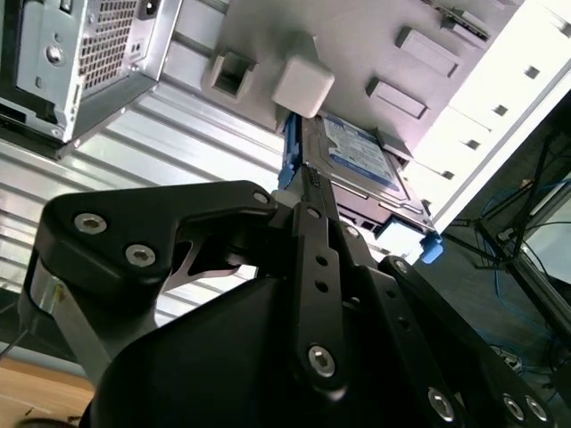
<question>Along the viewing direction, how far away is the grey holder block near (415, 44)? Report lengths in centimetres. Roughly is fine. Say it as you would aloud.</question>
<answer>thirty centimetres</answer>
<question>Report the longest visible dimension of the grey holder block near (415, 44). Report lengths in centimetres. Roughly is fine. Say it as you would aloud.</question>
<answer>six centimetres</answer>
